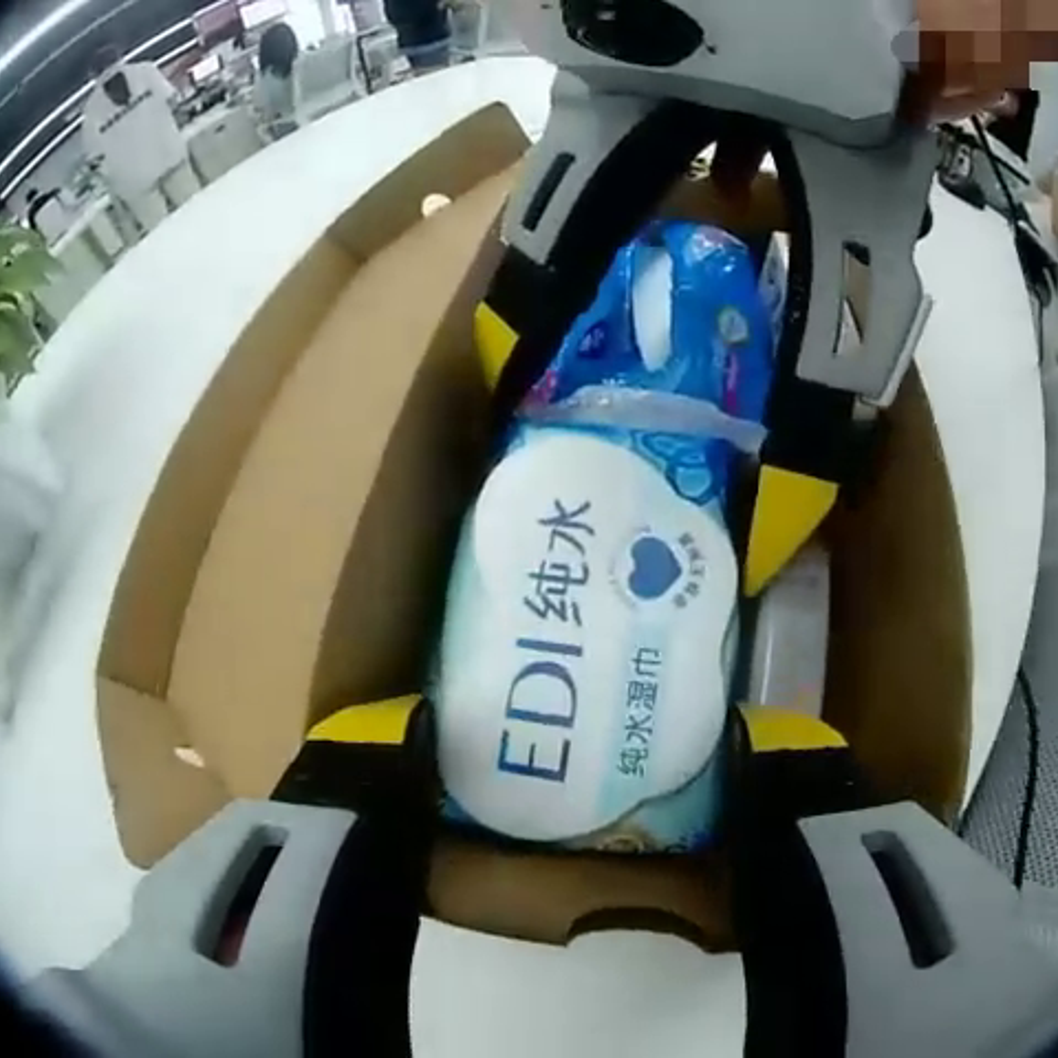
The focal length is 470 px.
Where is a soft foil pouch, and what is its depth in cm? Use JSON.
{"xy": [583, 682], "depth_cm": 10.9}
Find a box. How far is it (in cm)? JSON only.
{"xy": [278, 594], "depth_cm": 10.9}
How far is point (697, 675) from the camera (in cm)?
10.9
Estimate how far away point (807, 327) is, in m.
0.086
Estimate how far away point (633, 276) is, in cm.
17.9
